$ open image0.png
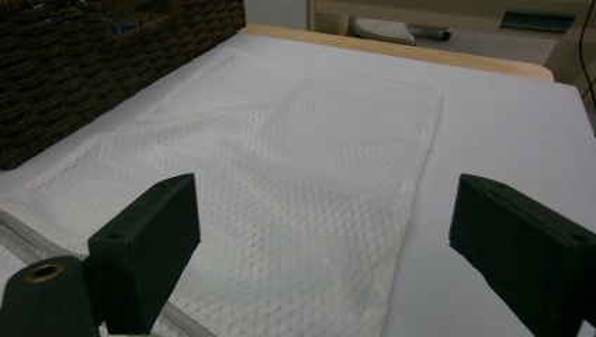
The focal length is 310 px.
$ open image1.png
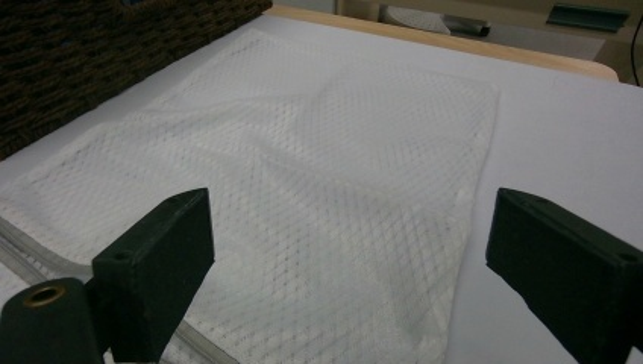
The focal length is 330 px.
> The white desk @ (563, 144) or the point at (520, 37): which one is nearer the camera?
the white desk @ (563, 144)
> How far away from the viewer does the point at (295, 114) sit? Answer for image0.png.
~30.3 cm
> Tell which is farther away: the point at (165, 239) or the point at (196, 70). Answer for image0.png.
the point at (196, 70)
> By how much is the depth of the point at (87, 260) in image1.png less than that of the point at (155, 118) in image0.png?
12.6 cm
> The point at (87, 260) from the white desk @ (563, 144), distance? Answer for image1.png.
~33.4 cm
